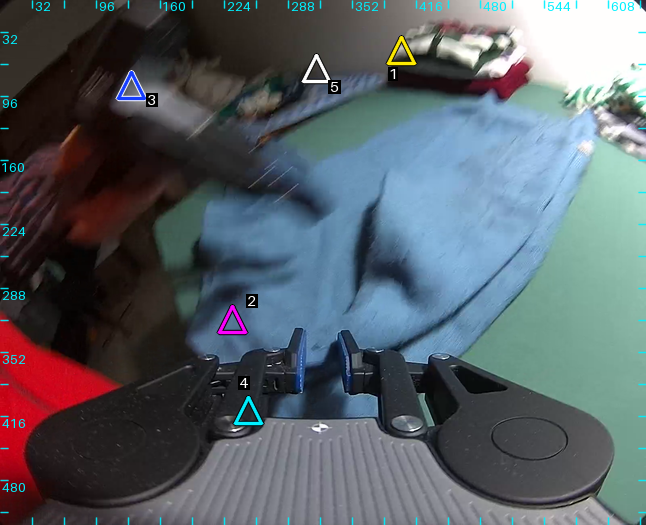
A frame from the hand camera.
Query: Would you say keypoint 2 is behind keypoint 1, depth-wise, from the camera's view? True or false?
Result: False.
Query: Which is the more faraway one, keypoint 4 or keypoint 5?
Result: keypoint 5
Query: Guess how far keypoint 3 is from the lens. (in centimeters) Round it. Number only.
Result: 11
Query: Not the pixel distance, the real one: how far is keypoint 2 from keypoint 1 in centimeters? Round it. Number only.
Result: 58
